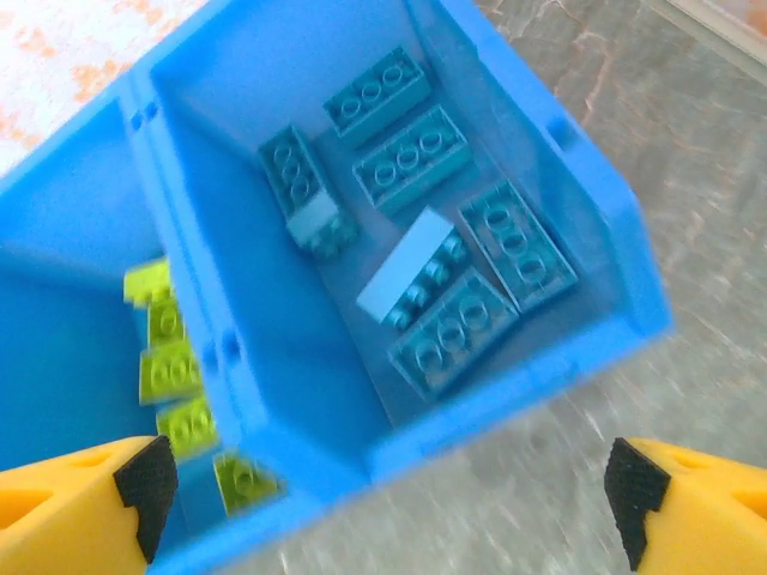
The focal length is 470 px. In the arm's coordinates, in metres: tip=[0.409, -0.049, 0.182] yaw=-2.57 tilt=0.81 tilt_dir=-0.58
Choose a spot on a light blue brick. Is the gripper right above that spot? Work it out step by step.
Light blue brick: pixel (451, 338)
Spot straight below the gripper: (515, 429)
Offset right in the image ~ -0.027 m
Offset up in the image ~ 0.046 m
Image right, in the arm's axes = (cos(yaw), sin(yaw)) = (cos(-2.57), sin(-2.57)) = (-0.841, -0.541)
Image up, in the arm's axes = (-sin(yaw), cos(yaw)) = (0.541, -0.841)
Move = offset right * image right + offset up * image up = -0.027 * (-0.841, -0.541) + 0.046 * (0.541, -0.841) = (0.048, -0.024) m
Target = tip + move = (0.409, -0.049) + (0.048, -0.024) = (0.457, -0.073) m
Distance to move = sqrt(0.048**2 + (-0.024)**2) = 0.054 m
Lined up (within 0.02 m)? 0.054 >= 0.02, so no
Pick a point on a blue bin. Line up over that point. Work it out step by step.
Blue bin: pixel (152, 174)
Spot straight below the gripper: (515, 429)
Offset right in the image ~ -0.141 m
Offset up in the image ~ 0.116 m
Image right, in the arm's axes = (cos(yaw), sin(yaw)) = (cos(-2.57), sin(-2.57)) = (-0.841, -0.541)
Image up, in the arm's axes = (-sin(yaw), cos(yaw)) = (0.541, -0.841)
Move = offset right * image right + offset up * image up = -0.141 * (-0.841, -0.541) + 0.116 * (0.541, -0.841) = (0.181, -0.021) m
Target = tip + move = (0.409, -0.049) + (0.181, -0.021) = (0.590, -0.070) m
Distance to move = sqrt(0.181**2 + (-0.021)**2) = 0.182 m
Lined up before moving (within 0.02 m)? 0.182 >= 0.02, so no
